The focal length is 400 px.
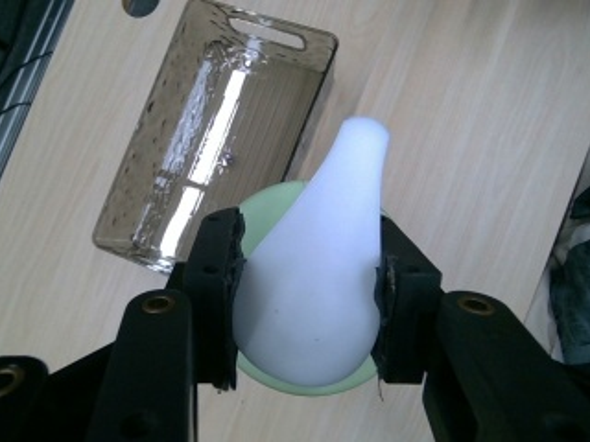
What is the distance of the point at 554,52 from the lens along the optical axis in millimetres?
426

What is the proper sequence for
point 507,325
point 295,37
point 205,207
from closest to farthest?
1. point 507,325
2. point 295,37
3. point 205,207

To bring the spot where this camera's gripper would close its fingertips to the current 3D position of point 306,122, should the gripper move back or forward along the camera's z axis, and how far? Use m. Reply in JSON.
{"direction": "forward", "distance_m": 0.246}

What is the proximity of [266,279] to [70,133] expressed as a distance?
461mm

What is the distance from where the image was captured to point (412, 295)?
80 millimetres

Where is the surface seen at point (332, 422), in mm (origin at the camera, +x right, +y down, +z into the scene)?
(37, 204, 407)

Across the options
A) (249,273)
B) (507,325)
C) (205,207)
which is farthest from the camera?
(205,207)

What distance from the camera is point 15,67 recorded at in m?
1.11

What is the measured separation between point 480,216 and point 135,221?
361mm

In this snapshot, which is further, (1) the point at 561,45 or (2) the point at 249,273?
(1) the point at 561,45

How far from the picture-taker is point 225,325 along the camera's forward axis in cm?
7.9

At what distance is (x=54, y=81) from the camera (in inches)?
18.09

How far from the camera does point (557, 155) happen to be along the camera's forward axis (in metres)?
0.42

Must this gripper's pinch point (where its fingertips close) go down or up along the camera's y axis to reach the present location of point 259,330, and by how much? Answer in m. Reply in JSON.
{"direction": "down", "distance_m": 0.018}

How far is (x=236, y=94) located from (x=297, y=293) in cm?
39.2

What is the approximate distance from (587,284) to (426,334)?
13.74 inches

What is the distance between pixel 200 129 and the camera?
0.44m

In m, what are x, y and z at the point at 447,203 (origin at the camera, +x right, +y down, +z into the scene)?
(0.152, -0.018, 0.417)

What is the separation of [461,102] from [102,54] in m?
0.41

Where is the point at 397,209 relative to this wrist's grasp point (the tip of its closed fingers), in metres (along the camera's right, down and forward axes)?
(0.104, -0.019, 0.307)

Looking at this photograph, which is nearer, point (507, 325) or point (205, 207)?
point (507, 325)

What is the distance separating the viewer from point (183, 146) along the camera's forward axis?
439 millimetres

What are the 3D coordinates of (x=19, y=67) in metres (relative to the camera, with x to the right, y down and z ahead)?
(-0.826, -0.463, 1.113)

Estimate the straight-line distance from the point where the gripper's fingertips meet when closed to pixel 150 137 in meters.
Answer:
0.33

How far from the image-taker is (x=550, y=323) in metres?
0.40

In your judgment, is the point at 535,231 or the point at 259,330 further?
the point at 535,231

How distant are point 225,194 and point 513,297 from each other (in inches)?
12.03
